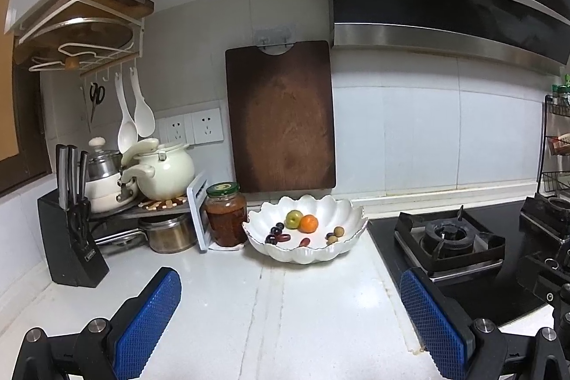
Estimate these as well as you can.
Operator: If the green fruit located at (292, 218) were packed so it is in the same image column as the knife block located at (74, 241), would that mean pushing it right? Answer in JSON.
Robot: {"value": "no"}
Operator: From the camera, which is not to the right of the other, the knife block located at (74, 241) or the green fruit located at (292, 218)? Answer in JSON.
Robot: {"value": "the knife block"}
